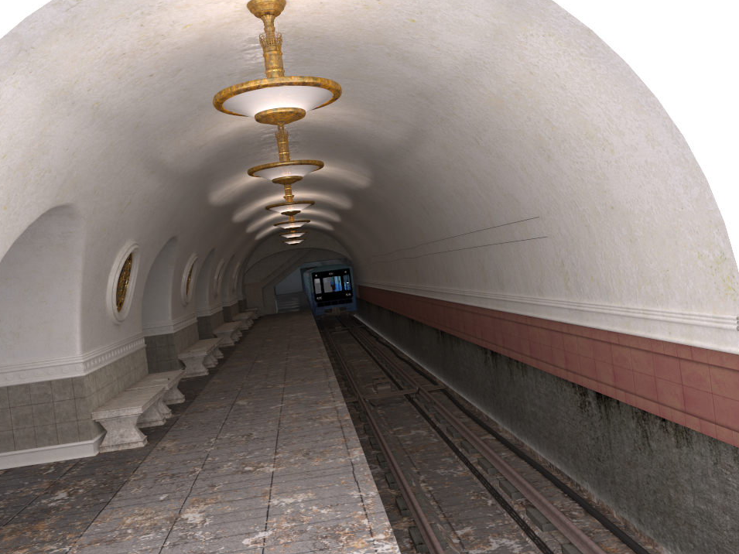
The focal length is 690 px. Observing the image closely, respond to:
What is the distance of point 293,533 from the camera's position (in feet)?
16.5

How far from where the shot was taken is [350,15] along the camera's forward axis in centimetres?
566

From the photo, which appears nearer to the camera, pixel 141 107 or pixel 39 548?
pixel 39 548

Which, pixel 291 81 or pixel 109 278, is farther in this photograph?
pixel 109 278

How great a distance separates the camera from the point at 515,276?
914 centimetres

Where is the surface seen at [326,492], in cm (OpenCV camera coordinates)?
(-37, 183, 585)

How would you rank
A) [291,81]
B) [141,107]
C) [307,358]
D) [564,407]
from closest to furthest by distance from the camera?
[291,81] < [141,107] < [564,407] < [307,358]

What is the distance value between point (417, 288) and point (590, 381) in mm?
9711

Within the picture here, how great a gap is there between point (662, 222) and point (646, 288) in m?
0.75

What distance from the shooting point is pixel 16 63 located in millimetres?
4359

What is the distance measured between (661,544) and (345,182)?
10.4m

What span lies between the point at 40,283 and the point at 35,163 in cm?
287

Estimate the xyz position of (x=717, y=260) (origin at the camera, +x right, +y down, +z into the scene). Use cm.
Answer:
(238, -11, 469)

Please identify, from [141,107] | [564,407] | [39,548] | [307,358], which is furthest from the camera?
[307,358]

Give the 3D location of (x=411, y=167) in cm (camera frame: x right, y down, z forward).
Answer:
(65, -170, 1065)

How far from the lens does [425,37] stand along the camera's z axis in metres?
5.79

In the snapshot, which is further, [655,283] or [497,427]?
[497,427]

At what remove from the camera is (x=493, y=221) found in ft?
30.2

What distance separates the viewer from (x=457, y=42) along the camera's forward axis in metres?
5.63

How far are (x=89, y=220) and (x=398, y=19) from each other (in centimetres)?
423

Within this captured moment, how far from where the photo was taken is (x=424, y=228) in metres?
13.6

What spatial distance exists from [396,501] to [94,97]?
5532mm

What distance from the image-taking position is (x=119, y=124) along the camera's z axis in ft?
21.4
